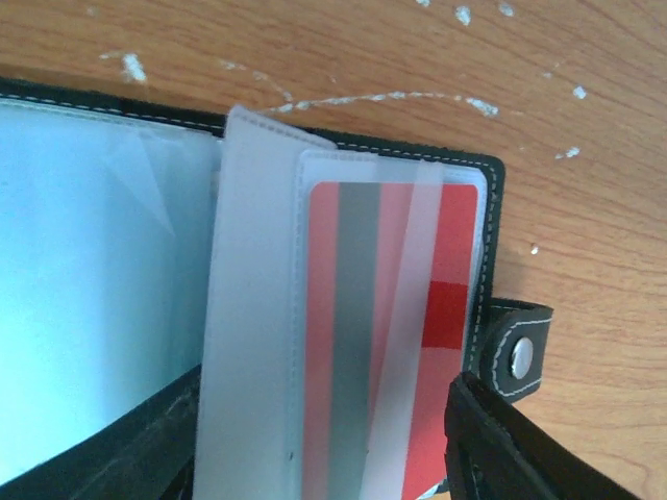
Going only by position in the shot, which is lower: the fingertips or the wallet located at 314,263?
the fingertips

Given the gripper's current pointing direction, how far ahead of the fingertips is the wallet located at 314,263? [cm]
0.7 cm

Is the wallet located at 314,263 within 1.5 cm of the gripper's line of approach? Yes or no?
no

